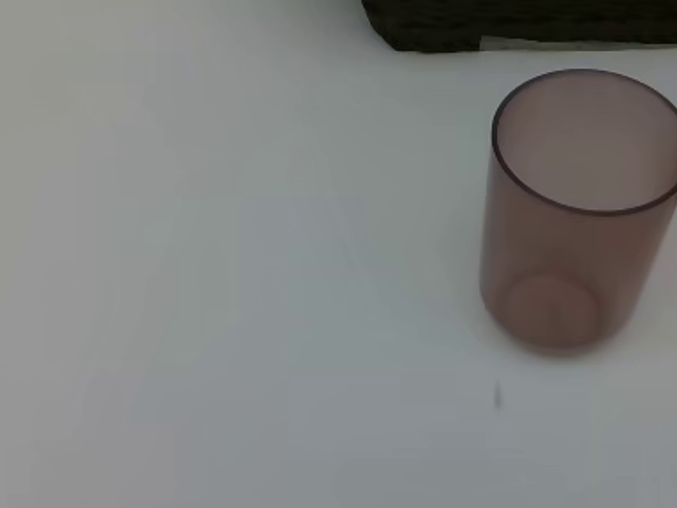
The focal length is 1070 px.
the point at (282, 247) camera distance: 0.464 metres
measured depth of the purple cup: 0.349 metres
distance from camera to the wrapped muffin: no wrapped muffin in this image
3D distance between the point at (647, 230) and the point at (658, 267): 0.095 metres
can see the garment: no
